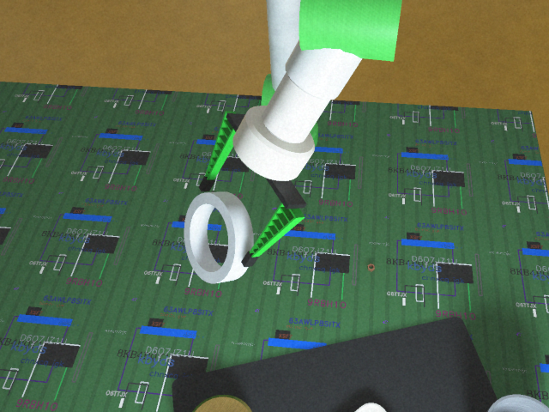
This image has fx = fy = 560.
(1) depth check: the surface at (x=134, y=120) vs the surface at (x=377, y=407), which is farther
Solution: The surface at (x=134, y=120)
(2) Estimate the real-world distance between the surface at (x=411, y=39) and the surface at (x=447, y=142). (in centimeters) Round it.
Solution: Around 162 cm
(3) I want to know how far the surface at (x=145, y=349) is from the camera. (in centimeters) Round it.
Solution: Around 77 cm
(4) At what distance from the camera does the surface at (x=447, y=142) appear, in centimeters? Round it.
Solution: Around 96 cm
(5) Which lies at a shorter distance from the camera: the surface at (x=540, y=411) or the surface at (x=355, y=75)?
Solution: The surface at (x=540, y=411)
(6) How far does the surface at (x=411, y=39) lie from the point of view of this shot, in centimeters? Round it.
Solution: Around 243 cm
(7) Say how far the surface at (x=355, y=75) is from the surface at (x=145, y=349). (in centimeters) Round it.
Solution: Around 178 cm
